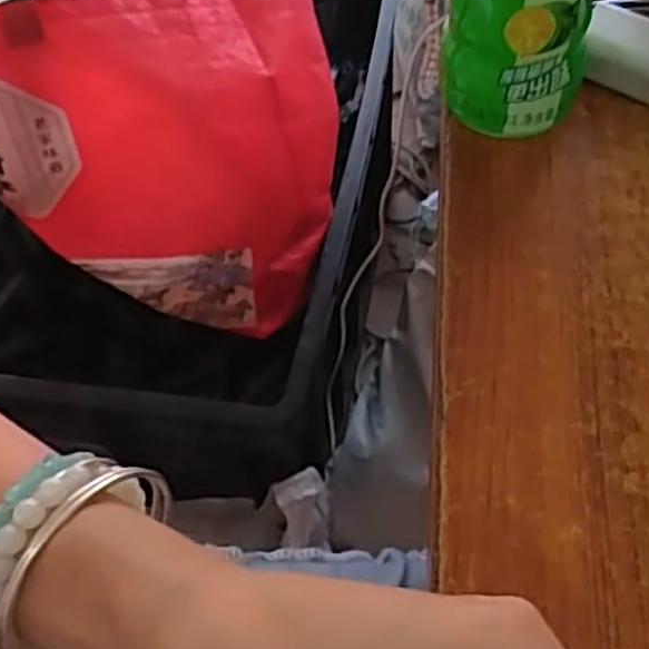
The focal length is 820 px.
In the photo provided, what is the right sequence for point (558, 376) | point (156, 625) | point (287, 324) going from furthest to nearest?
point (287, 324), point (558, 376), point (156, 625)

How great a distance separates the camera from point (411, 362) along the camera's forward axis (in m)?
0.822

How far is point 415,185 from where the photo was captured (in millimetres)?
1142

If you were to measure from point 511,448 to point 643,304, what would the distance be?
0.275ft

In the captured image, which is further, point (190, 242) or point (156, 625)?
point (190, 242)

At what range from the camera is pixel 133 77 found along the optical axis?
1.891 feet

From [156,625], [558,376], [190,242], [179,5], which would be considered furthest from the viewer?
[190,242]

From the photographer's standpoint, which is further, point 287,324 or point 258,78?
point 287,324

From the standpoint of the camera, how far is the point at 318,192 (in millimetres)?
685

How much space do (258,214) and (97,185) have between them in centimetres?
12.0

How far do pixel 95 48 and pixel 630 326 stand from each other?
41.8cm

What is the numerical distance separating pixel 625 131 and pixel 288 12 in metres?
0.373

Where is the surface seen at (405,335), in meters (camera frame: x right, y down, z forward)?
(0.083, 0.011, 0.830)

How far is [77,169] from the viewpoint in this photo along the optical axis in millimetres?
606

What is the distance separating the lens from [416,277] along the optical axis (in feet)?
2.669

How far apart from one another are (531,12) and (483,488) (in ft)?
0.592

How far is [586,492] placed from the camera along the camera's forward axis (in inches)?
10.72

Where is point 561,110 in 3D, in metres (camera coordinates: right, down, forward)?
(0.105, -0.095, 0.347)

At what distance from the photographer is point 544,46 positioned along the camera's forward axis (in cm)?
31.5

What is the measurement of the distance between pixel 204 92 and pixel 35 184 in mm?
136

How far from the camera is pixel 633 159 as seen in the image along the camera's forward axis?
351 mm

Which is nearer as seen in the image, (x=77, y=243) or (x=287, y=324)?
(x=77, y=243)

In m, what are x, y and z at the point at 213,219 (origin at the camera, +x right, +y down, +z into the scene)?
(-0.085, -0.082, 0.642)
